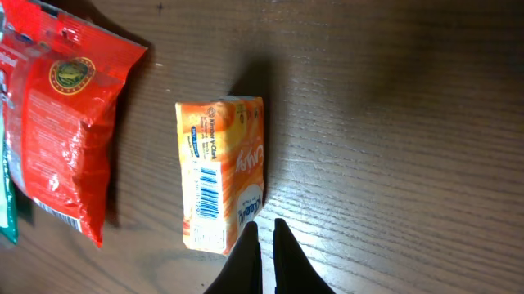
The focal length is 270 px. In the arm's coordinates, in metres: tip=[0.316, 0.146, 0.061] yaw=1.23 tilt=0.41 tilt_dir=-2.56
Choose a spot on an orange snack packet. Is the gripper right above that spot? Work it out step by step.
Orange snack packet: at (221, 125)
Going straight down, the gripper lands at: (298, 182)
Error right in the image ≈ -0.024 m
Error up in the image ≈ 0.039 m
Image right, in the arm's axes = (cos(yaw), sin(yaw)) = (cos(1.23), sin(1.23)) = (0.334, 0.942)
Image up, in the arm's axes = (-sin(yaw), cos(yaw)) = (-0.942, 0.334)
Move = error right * image right + error up * image up = -0.024 * (0.334, 0.942) + 0.039 * (-0.942, 0.334) = (-0.045, -0.010) m
Target = tip + move = (0.316, 0.146) + (-0.045, -0.010) = (0.271, 0.136) m
Length of the move = sqrt((-0.045)^2 + (-0.010)^2) = 0.046 m
Lined up (within 0.02 m)? 0.046 >= 0.02, so no
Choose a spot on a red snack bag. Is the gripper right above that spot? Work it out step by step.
Red snack bag: at (66, 60)
Going straight down, the gripper lands at: (298, 182)
Error right in the image ≈ -0.150 m
Error up in the image ≈ 0.074 m
Image right, in the arm's axes = (cos(yaw), sin(yaw)) = (cos(1.23), sin(1.23)) = (0.334, 0.942)
Image up, in the arm's axes = (-sin(yaw), cos(yaw)) = (-0.942, 0.334)
Move = error right * image right + error up * image up = -0.150 * (0.334, 0.942) + 0.074 * (-0.942, 0.334) = (-0.120, -0.117) m
Target = tip + move = (0.316, 0.146) + (-0.120, -0.117) = (0.196, 0.029) m
Length of the move = sqrt((-0.120)^2 + (-0.117)^2) = 0.168 m
Lined up (within 0.02 m)? 0.168 >= 0.02, so no
